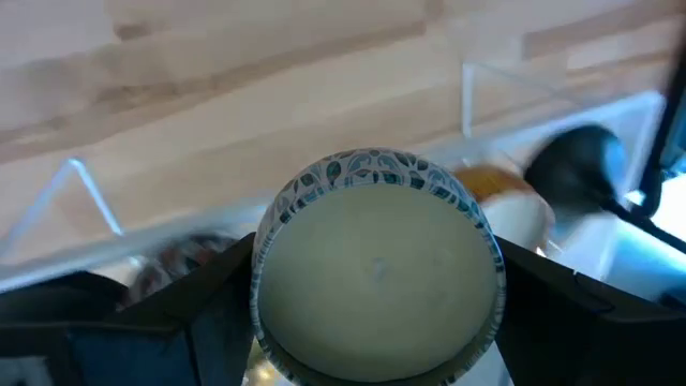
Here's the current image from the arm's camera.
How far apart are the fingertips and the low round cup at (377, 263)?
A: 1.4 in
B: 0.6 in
B
